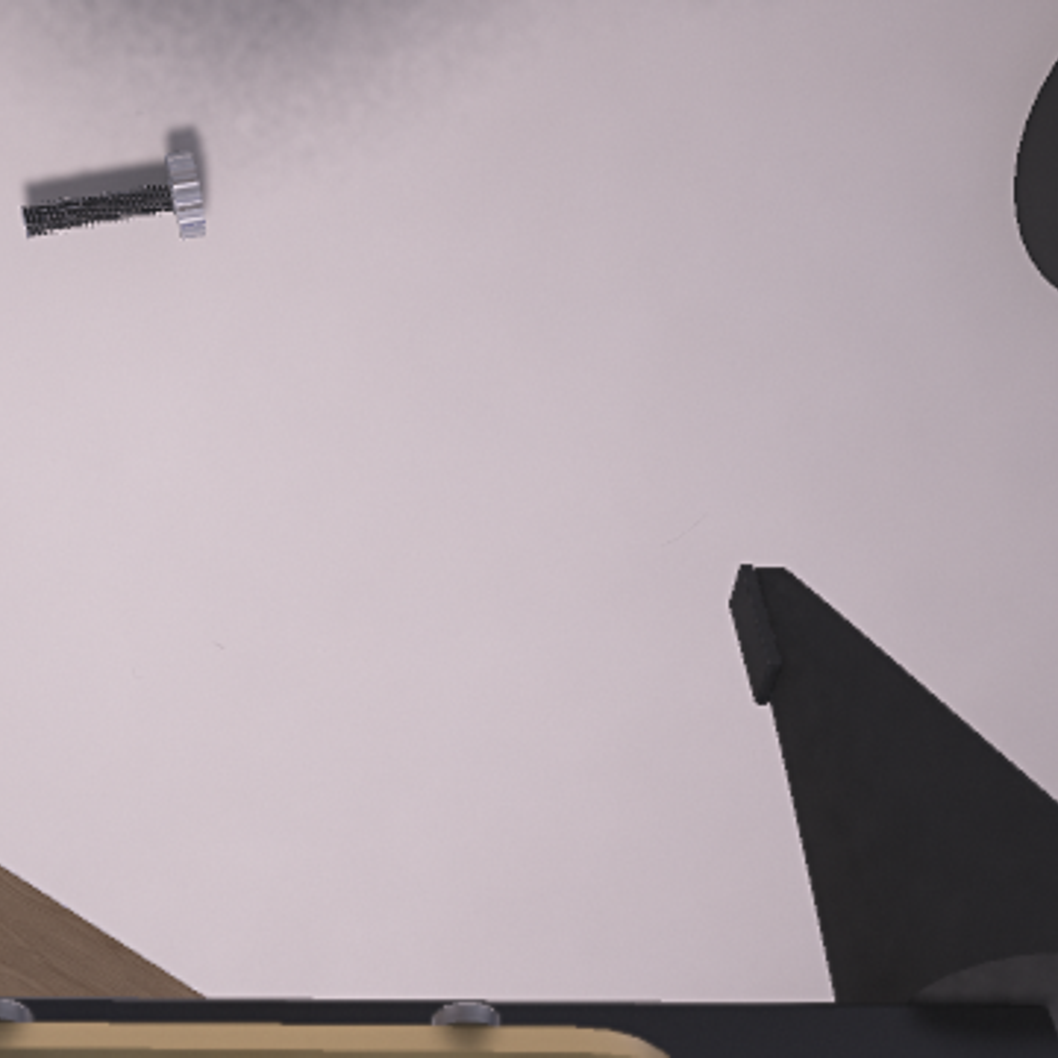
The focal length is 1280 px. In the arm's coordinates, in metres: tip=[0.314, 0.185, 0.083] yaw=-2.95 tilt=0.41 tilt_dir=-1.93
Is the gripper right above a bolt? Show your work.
Bolt: pixel (127, 204)
Where the gripper would land: (166, 250)
Offset right in the picture ≈ -0.009 m
Offset up in the picture ≈ 0.014 m
Picture right, in the arm's axes = (cos(yaw), sin(yaw)) = (cos(-2.95), sin(-2.95)) = (-0.982, -0.190)
Picture up, in the arm's axes = (-sin(yaw), cos(yaw)) = (0.190, -0.982)
Move = offset right * picture right + offset up * picture up = -0.009 * (-0.982, -0.190) + 0.014 * (0.190, -0.982) = (0.011, -0.012) m
Goal = tip + move = (0.314, 0.185) + (0.011, -0.012) = (0.325, 0.173) m
Distance to move = sqrt(0.011^2 + (-0.012)^2) = 0.016 m
Lined up (within 0.02 m)? 0.016 < 0.02, so yes
